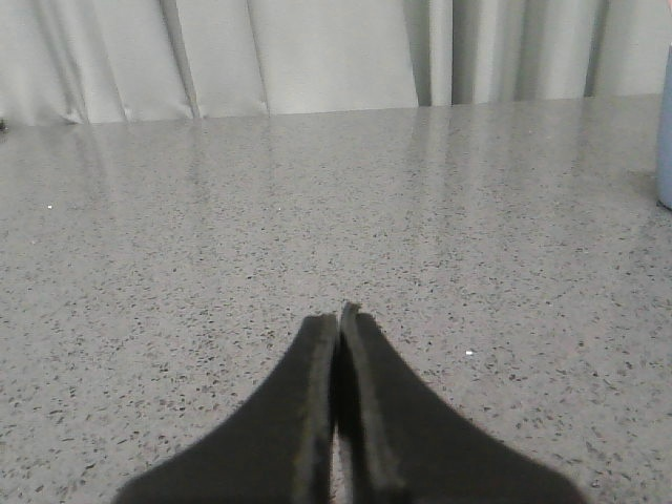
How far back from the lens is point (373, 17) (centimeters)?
62.2 cm
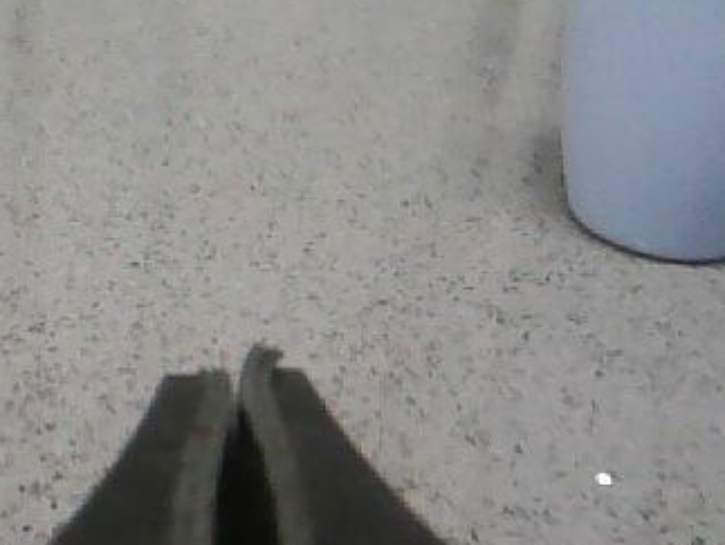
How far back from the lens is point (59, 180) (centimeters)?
33.5 cm
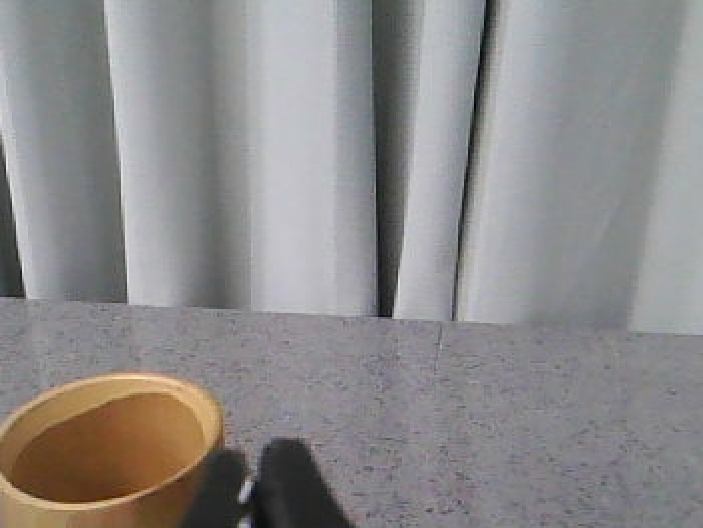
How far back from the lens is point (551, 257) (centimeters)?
68.4 cm
